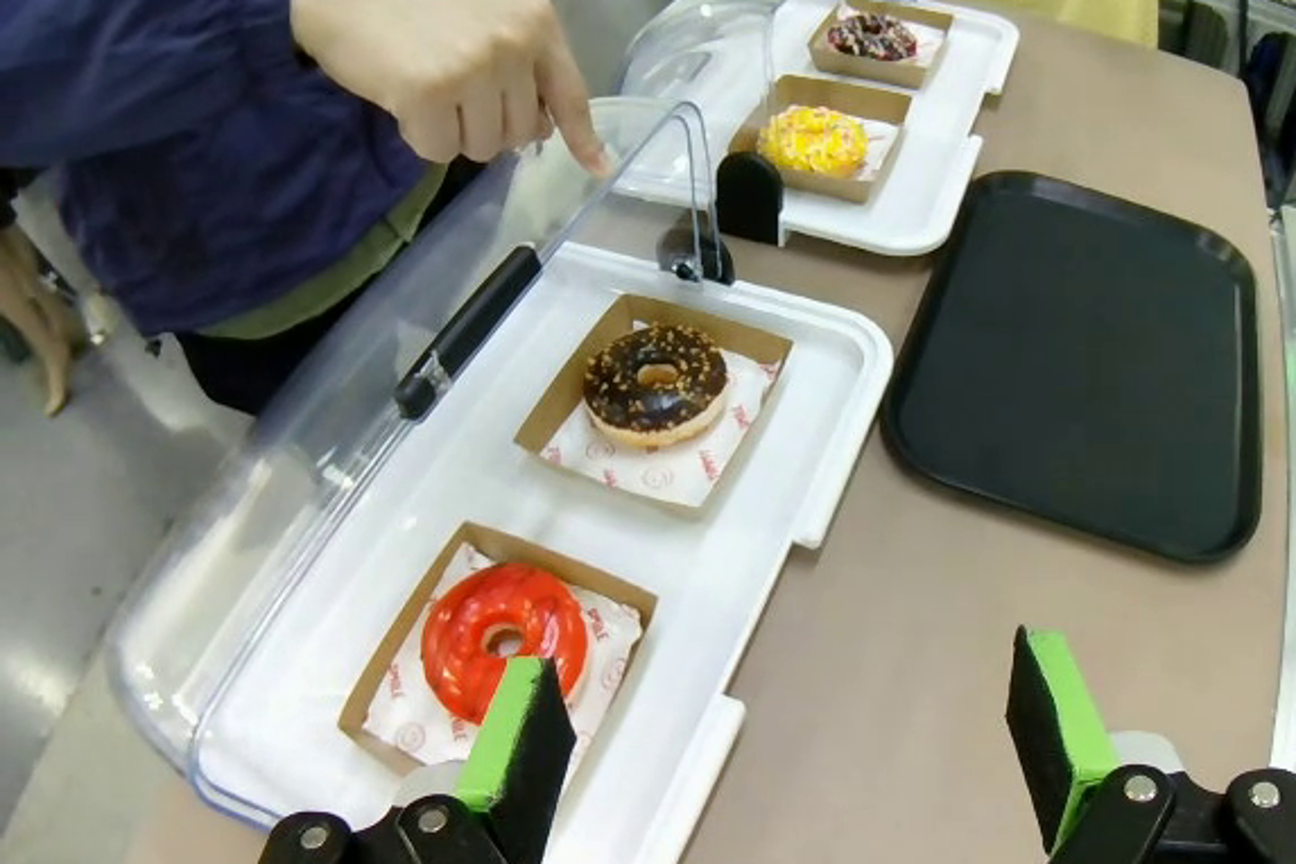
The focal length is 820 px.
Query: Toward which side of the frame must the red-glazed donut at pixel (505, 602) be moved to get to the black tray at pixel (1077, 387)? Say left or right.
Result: Right.
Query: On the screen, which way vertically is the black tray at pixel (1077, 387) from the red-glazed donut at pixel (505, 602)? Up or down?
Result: Up.
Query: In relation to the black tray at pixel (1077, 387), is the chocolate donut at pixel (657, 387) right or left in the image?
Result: Left.
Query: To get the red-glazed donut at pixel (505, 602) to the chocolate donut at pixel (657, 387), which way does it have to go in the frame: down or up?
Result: Up.
